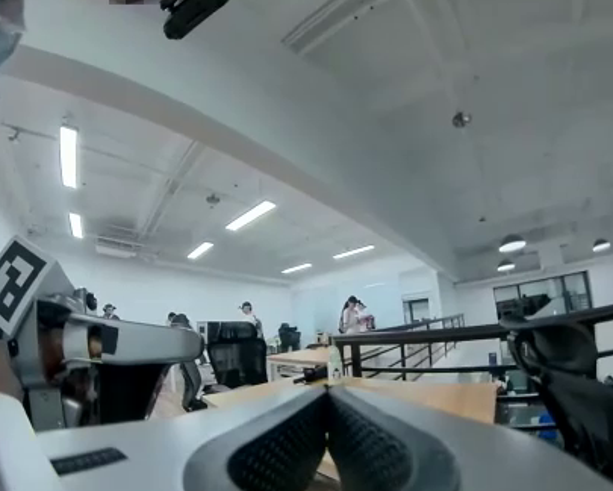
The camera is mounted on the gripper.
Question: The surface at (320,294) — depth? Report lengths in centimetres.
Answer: About 613.3 cm

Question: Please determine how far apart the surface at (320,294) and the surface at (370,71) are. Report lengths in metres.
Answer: About 5.161 m

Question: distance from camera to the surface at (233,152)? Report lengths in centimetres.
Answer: About 150.0 cm

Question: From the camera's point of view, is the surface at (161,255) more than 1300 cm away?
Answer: No

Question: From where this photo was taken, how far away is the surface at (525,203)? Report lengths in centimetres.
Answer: About 374.5 cm

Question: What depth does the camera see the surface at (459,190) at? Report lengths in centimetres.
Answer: About 383.4 cm

